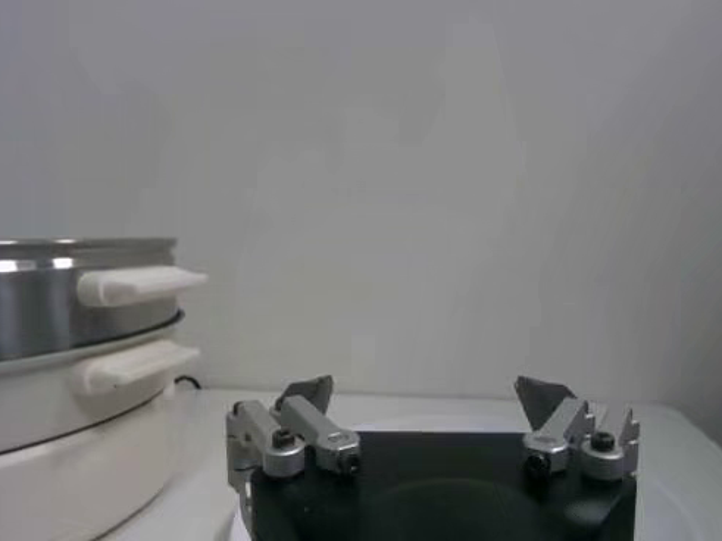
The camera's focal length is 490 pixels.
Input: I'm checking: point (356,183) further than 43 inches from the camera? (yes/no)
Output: No.
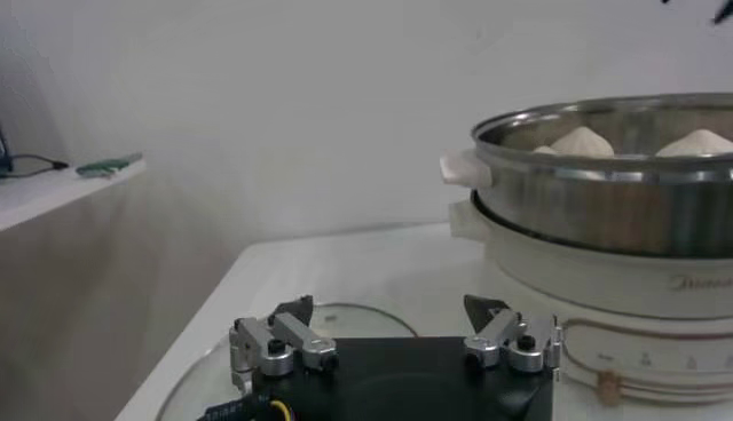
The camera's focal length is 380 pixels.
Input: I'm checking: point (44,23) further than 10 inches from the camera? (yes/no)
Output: Yes.
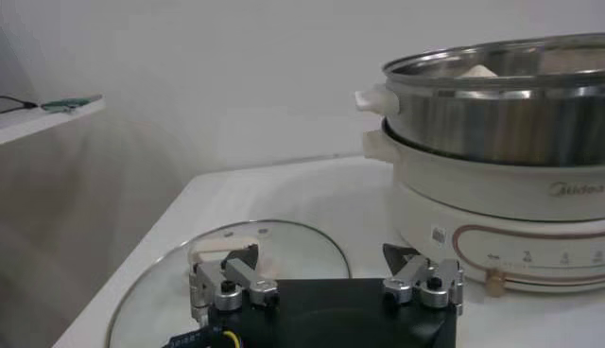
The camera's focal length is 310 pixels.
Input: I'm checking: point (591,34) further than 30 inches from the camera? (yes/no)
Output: No.
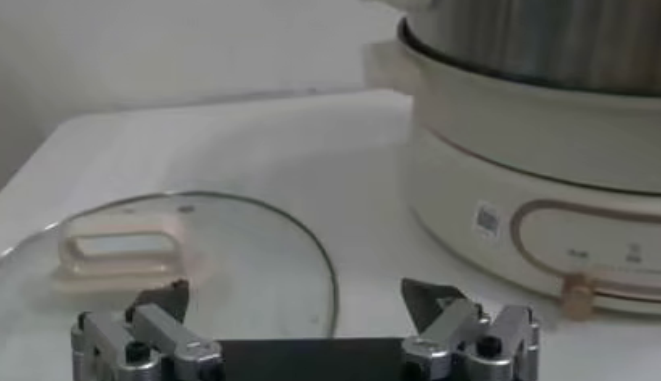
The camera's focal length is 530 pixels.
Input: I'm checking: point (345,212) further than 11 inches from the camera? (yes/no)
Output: Yes.
